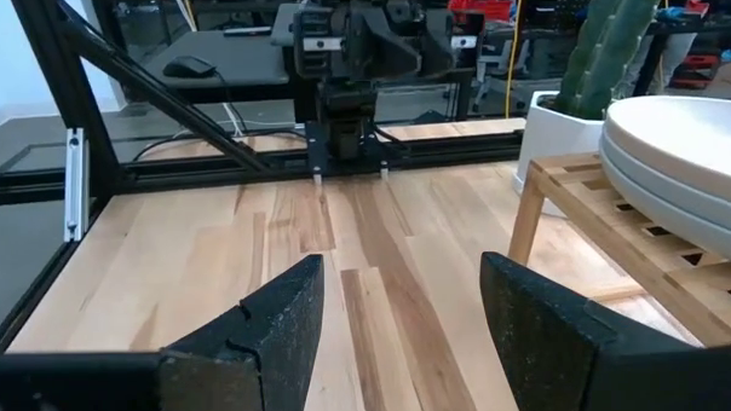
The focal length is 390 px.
In this image, the depth of the spot at x=18, y=161 is roughly 2.43 meters.
The estimated depth of the spot at x=337, y=56 from the camera is 0.36 meters.
distance from the spot at x=18, y=161 to the spot at x=404, y=393 is roughly 3.08 meters
The extra depth of the spot at x=223, y=34 over the spot at x=13, y=252 is 0.81 meters.
In this image, the depth of the spot at x=52, y=135 is roughly 2.74 meters.
The camera is separated from the spot at x=404, y=393 by 0.33 meters.
The image puts the spot at x=47, y=128 at a depth of 2.84 meters.
The vector from the spot at x=337, y=56 to the spot at x=13, y=252 has a length of 0.46 meters.
